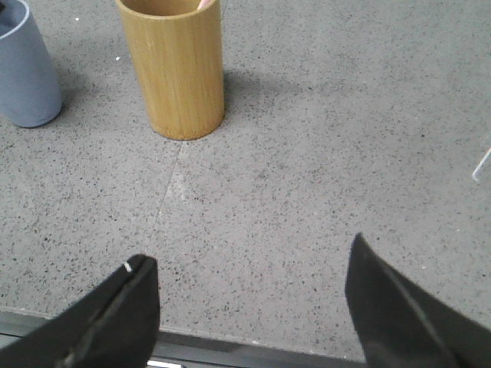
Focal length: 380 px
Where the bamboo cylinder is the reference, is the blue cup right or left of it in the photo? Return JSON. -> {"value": "left"}
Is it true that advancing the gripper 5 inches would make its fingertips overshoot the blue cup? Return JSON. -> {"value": false}
